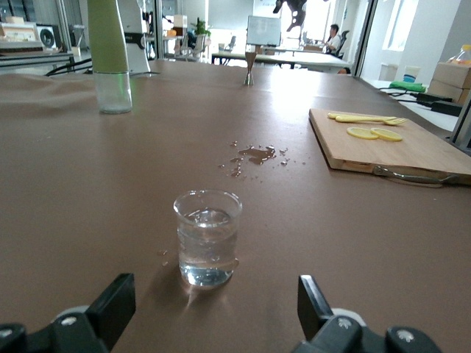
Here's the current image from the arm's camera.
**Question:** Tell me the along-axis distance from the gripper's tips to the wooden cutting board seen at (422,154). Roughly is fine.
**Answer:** 30 centimeters

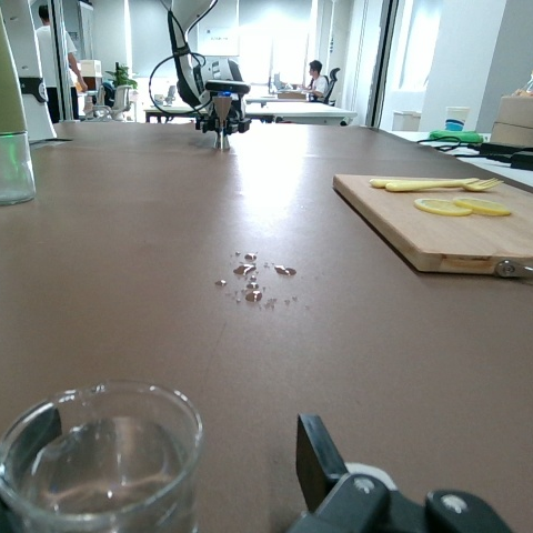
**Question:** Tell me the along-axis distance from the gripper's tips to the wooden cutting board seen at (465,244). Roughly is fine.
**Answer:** 20 centimeters

